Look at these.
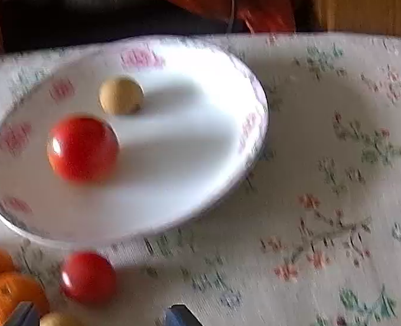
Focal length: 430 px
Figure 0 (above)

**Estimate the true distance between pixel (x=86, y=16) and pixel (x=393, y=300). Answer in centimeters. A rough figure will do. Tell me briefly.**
Roughly 42 centimeters.

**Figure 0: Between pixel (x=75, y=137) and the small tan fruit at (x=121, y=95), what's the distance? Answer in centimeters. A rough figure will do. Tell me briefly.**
Close to 6 centimeters.

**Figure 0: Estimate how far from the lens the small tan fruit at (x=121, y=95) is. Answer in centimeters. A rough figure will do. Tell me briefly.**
30 centimeters from the camera.

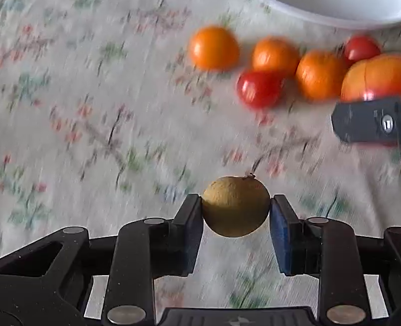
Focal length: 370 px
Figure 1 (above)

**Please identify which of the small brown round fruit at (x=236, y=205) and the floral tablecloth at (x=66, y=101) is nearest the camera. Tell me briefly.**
The small brown round fruit sits closer.

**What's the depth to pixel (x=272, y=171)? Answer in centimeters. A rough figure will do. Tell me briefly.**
Roughly 21 centimeters.

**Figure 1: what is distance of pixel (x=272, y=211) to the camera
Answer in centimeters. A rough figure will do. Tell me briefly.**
It's roughly 14 centimeters from the lens.

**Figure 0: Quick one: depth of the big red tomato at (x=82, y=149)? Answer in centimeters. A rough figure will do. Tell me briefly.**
Close to 25 centimeters.

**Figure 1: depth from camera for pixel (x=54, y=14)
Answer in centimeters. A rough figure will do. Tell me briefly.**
The depth is 30 centimeters.

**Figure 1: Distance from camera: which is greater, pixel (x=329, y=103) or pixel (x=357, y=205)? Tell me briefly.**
Pixel (x=329, y=103).

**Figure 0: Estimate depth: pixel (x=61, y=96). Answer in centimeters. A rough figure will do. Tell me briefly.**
Its depth is about 32 centimeters.

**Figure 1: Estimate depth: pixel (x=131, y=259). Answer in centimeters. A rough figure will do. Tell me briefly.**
Estimated at 9 centimeters.

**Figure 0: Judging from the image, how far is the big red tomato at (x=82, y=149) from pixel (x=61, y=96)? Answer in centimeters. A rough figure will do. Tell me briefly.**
Straight line: 9 centimeters.

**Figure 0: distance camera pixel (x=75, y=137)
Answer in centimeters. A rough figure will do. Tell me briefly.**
Somewhere near 25 centimeters.

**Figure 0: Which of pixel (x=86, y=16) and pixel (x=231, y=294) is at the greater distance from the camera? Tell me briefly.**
Pixel (x=86, y=16) is further away.

